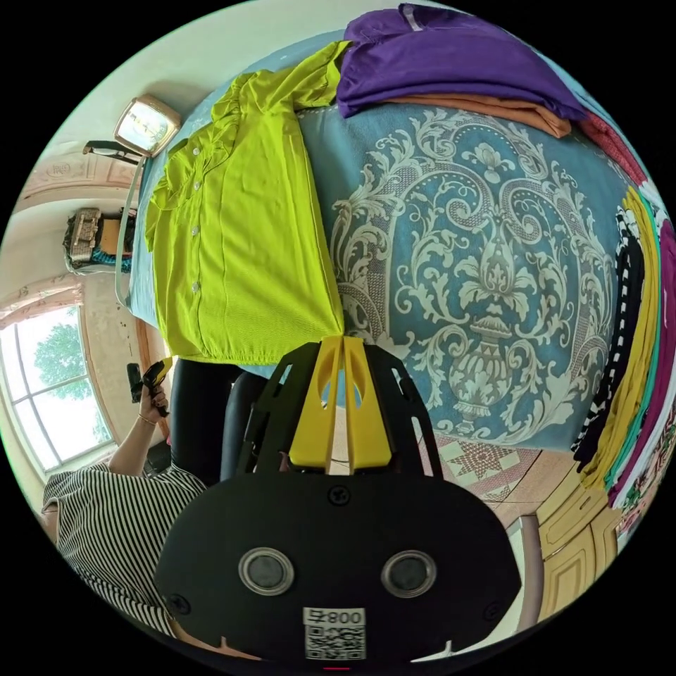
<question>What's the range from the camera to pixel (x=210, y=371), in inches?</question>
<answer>~19.0 inches</answer>
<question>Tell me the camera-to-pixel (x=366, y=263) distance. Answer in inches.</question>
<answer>~9.2 inches</answer>
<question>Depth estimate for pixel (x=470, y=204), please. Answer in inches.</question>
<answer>~6.7 inches</answer>
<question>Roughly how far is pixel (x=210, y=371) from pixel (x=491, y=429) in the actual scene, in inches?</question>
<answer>~24.8 inches</answer>
